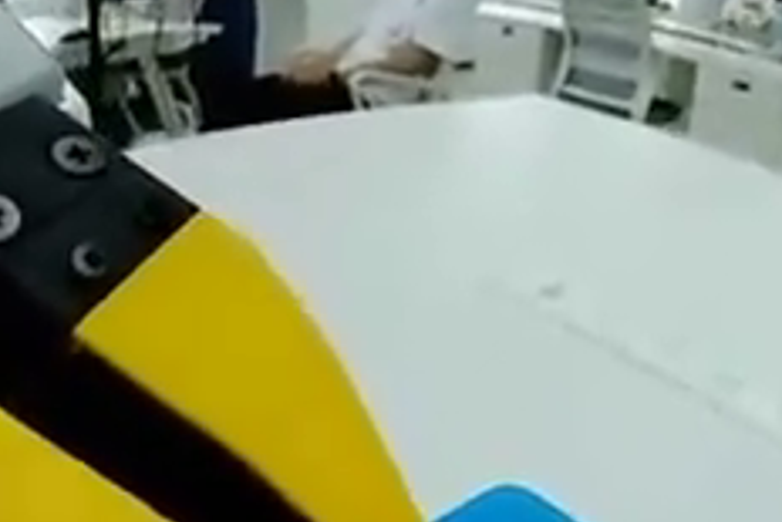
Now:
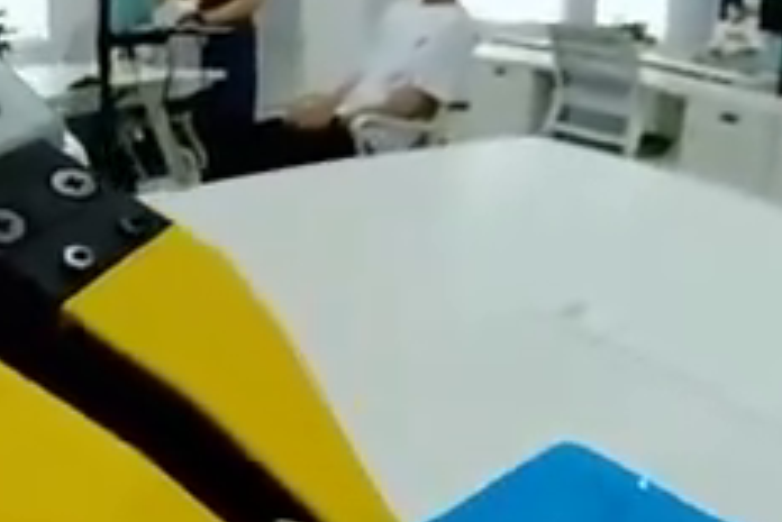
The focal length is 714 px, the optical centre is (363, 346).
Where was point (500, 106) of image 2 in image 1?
[507, 66]
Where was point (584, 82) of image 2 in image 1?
[594, 44]
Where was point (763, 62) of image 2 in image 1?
[779, 33]
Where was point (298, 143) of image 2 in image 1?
[295, 98]
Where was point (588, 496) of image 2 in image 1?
out of view
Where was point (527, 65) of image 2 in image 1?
[536, 26]
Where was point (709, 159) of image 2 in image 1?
[720, 127]
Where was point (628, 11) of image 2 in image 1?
out of view
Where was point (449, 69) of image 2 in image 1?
[452, 25]
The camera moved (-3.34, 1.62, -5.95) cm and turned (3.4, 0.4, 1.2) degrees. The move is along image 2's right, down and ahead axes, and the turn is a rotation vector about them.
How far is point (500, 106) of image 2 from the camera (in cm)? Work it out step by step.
Match in image 1: (507, 66)
Lens distortion: too large to triangulate
Depth ~ 302.3 cm
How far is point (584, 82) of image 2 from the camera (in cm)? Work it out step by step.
Match in image 1: (594, 44)
Lens distortion: too large to triangulate
Depth ~ 262.4 cm
